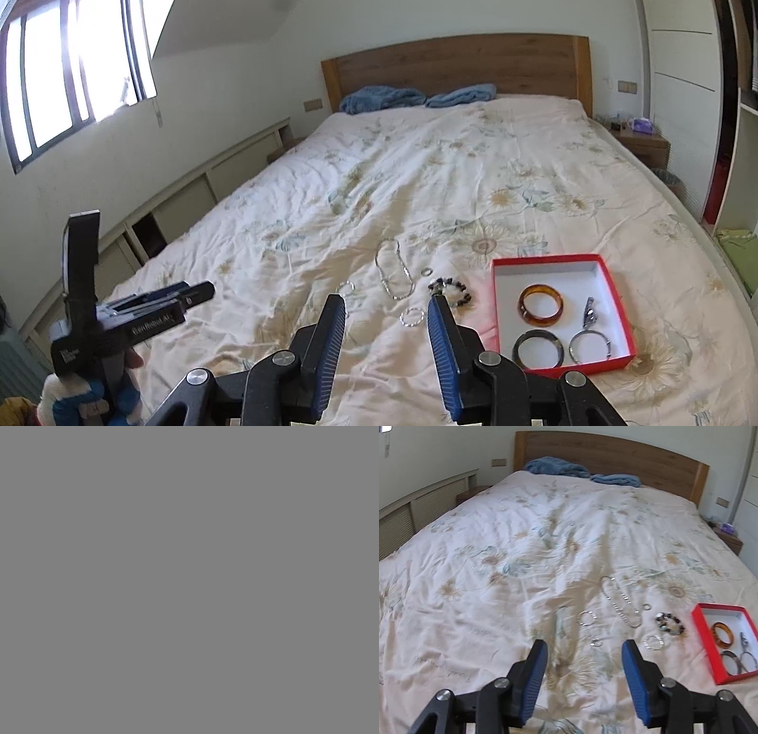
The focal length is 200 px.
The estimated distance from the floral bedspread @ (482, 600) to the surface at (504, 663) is 166 mm.
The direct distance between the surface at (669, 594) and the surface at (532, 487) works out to 1180 mm.
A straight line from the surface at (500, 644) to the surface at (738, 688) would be 489 mm long.
